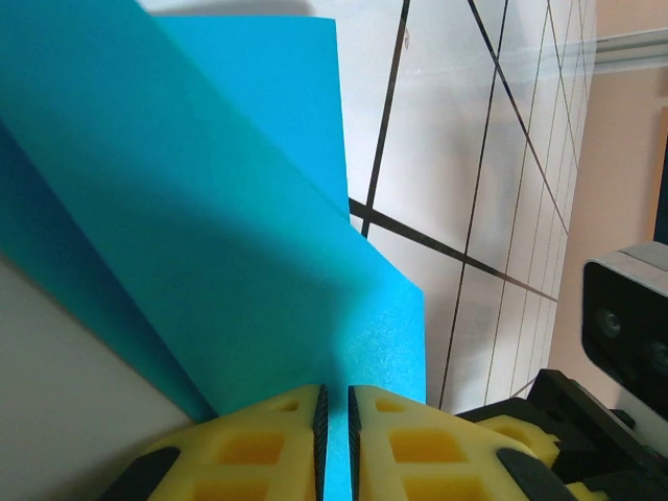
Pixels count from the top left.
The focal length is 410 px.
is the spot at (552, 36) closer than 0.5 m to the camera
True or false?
True
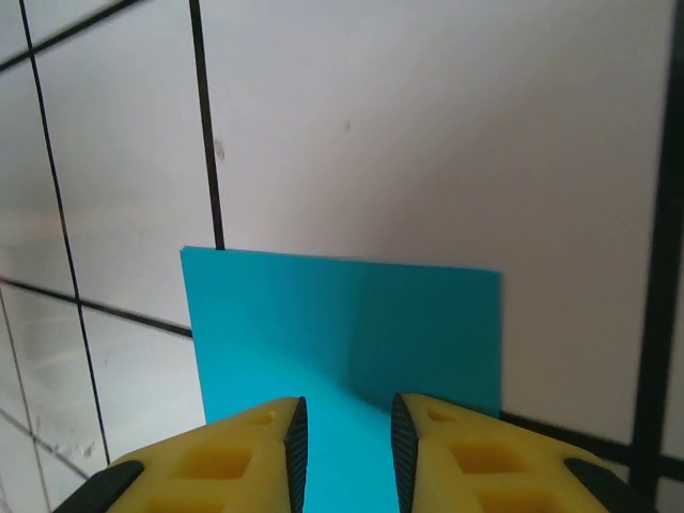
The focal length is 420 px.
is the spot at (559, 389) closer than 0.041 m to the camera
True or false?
False
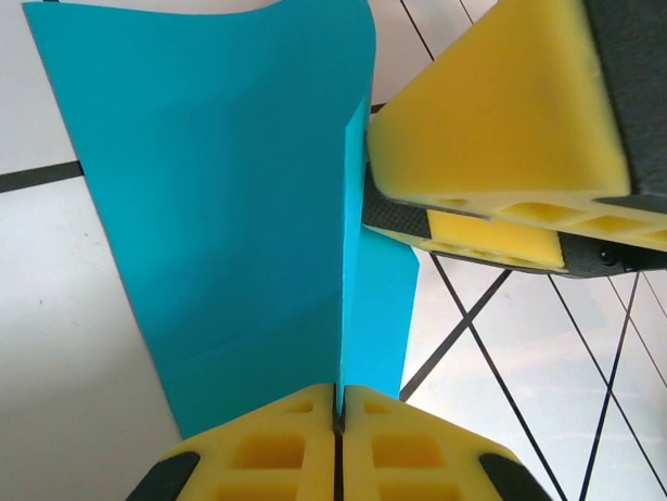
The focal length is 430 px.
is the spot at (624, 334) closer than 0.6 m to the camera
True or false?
True
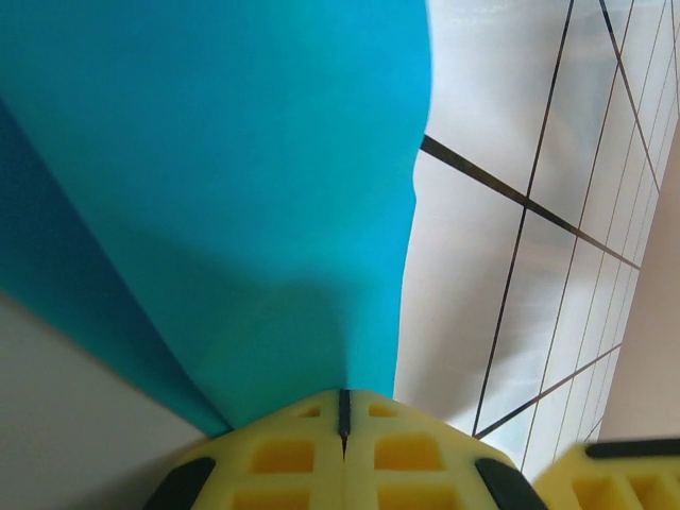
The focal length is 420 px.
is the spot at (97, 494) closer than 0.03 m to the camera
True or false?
False
